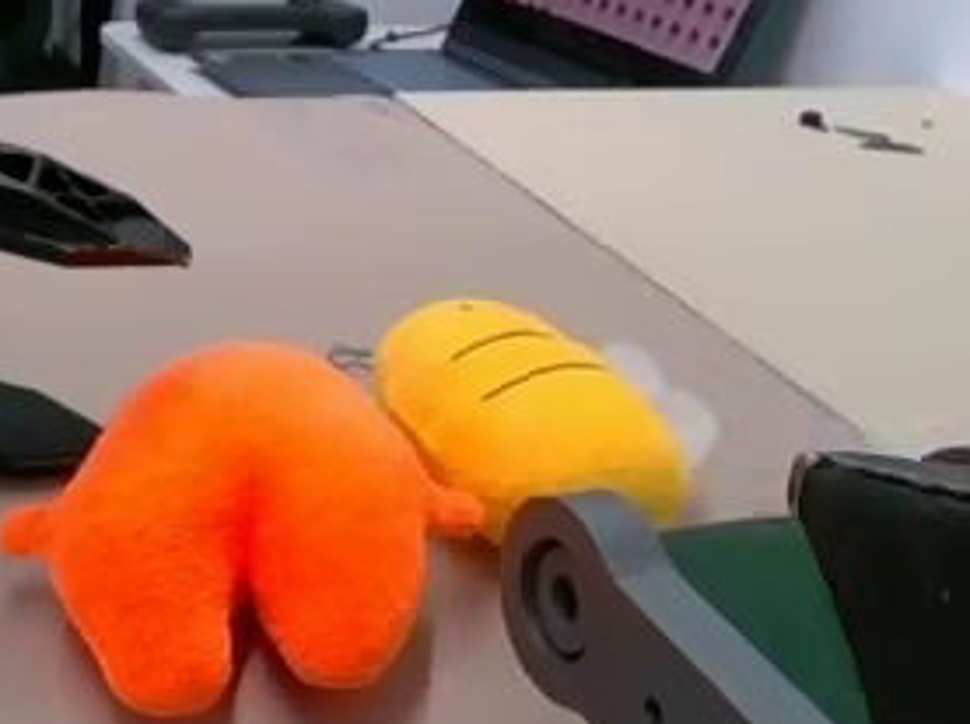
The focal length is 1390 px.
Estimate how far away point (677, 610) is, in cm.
23.0
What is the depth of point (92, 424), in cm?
37.5
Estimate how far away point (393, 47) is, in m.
1.327
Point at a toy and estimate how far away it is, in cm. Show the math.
Position in the image: (253, 480)
Edges: (108, 680), (379, 416)
Apparent span = √((379 − 108)² + (680 − 416)²) = 378 px
Physical span ≈ 8.8 cm
Distance = focal length × physical span ÷ apparent span = 1390 × 8.8 ÷ 378 = 32.4 cm
